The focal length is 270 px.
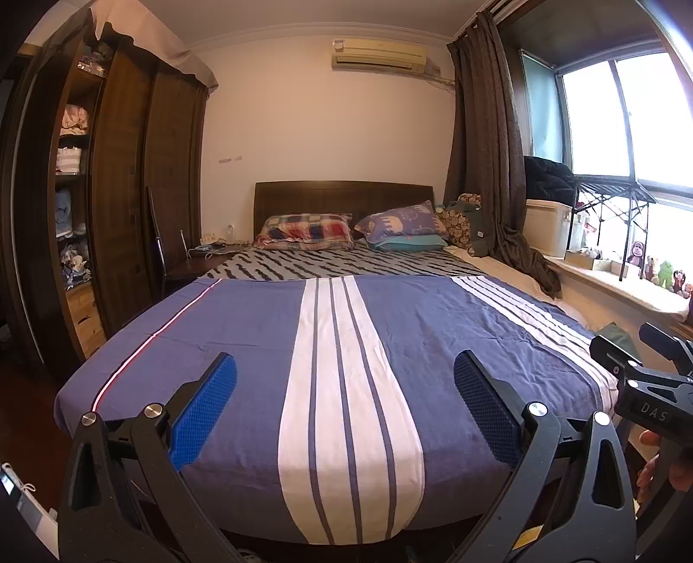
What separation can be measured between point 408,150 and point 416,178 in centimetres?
25.6

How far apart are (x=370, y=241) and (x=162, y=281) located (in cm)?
138.6

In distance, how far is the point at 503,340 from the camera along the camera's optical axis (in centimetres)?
59.4

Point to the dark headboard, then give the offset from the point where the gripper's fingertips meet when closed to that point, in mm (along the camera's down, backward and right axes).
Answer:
[342, 197], offset (-678, -1893, -35)

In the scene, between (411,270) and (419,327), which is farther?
(411,270)

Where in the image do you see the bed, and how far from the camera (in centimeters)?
[260,329], 65.3 centimeters

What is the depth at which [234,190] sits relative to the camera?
2.02m

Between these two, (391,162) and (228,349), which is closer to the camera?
(228,349)

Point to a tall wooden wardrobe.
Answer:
(113, 195)

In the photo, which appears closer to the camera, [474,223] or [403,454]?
[403,454]

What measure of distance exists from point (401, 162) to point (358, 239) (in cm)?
76.3

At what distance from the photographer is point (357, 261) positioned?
143.2cm

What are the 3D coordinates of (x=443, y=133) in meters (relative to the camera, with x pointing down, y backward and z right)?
(-1.267, -1.958, 0.830)

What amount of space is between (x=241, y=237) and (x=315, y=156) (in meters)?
0.91

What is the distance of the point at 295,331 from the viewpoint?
652mm

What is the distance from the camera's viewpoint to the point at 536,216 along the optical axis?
1.26 m

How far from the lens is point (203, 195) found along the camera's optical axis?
2.01 metres

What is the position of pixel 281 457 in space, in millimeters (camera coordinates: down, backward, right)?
(239, -295, -88)

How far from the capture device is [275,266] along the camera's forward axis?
4.372 ft

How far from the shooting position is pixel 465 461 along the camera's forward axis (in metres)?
0.29
